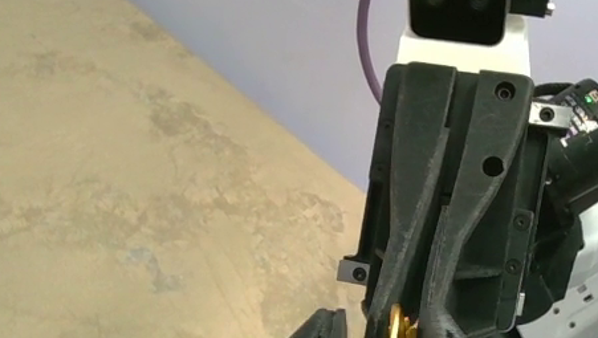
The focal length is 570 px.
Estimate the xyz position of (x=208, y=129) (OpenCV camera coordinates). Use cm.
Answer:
(-10.9, -4.8, 75.9)

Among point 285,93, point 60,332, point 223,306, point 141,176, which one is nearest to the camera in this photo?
point 60,332

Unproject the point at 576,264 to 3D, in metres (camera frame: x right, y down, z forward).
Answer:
(0.177, 0.060, 0.338)

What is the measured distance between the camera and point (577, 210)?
30.4 cm

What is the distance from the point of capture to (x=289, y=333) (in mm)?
564

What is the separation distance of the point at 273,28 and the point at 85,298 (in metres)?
0.468

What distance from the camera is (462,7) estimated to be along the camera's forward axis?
235 mm

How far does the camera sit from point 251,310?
565 millimetres

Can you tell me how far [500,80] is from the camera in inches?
8.34

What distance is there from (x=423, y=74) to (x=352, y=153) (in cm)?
60.6

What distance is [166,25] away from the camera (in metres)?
0.910

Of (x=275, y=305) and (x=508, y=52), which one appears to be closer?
(x=508, y=52)

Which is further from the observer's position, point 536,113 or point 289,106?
point 289,106

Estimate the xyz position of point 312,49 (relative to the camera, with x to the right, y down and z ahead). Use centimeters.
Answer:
(2.2, -16.2, 81.1)

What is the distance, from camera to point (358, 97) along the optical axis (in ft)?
2.616

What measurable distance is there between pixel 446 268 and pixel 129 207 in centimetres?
47.9

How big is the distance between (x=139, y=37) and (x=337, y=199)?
0.345m

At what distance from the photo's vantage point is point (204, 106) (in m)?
0.793

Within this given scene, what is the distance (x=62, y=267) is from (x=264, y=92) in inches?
16.87

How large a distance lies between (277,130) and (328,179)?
10.2 centimetres

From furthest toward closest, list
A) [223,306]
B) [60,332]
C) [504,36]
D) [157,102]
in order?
[157,102] → [223,306] → [60,332] → [504,36]

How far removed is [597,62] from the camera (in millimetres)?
641

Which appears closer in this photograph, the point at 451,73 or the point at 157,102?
the point at 451,73
